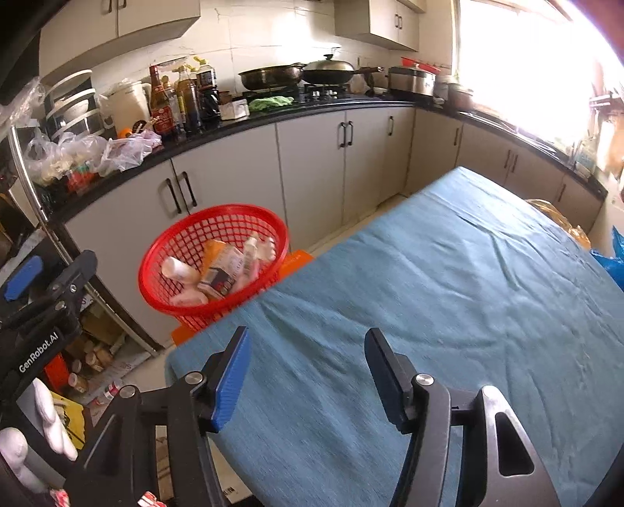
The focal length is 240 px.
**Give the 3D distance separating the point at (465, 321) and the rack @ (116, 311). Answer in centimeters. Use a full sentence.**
The Euclidean distance from the point at (465, 321) to the rack @ (116, 311) measures 99.3cm.

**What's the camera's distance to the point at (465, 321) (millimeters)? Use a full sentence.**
In camera coordinates, the point at (465, 321) has a depth of 199mm.

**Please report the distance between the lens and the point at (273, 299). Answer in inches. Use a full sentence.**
Along the camera's viewing axis, the point at (273, 299) is 8.9in out.

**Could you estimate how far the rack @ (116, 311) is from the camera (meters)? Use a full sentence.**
Along the camera's viewing axis, the rack @ (116, 311) is 0.669m out.

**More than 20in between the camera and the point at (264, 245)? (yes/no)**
No.

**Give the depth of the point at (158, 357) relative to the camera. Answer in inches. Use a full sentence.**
Along the camera's viewing axis, the point at (158, 357) is 35.1in out.

